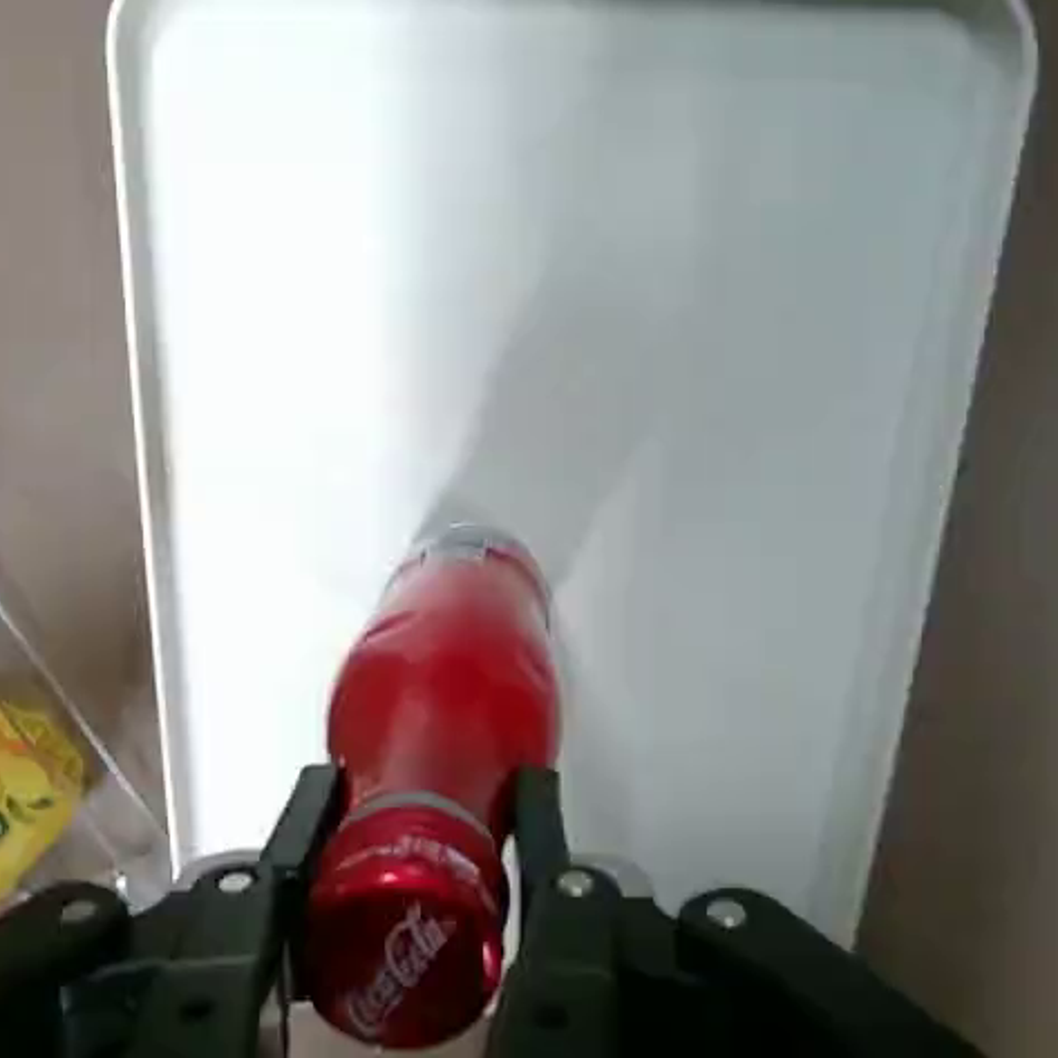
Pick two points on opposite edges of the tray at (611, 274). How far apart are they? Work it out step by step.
Physical span ≈ 27.2 cm
Edge pixels: (142, 463), (953, 463)
Span in pixels = 953 − 142 = 811 px
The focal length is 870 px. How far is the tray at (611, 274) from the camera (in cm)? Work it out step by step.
Depth = focal length × physical span ÷ span in pixels = 870 × 27.2 ÷ 811 = 29.2 cm
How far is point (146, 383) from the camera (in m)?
0.286
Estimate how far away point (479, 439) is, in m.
0.290
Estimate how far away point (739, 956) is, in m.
0.094
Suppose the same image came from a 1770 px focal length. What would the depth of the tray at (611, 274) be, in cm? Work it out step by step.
Depth = focal length × physical span ÷ span in pixels = 1770 × 27.2 ÷ 811 = 59.4 cm
